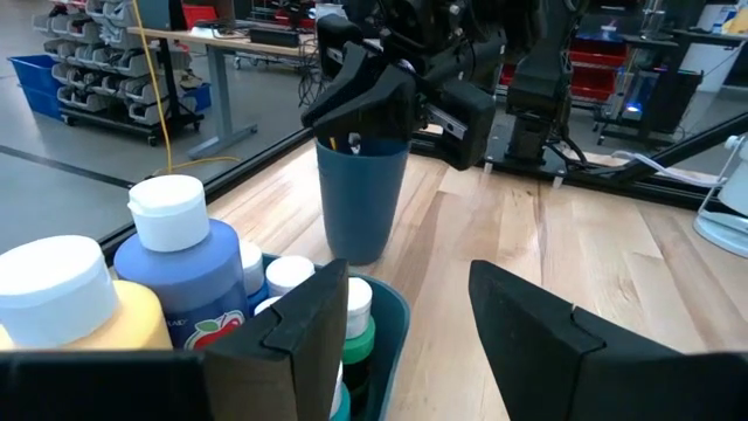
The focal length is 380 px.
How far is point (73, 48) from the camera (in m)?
2.566
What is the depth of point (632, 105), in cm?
355.8
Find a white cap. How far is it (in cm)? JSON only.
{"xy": [59, 296], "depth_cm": 10.2}
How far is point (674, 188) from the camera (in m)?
0.561
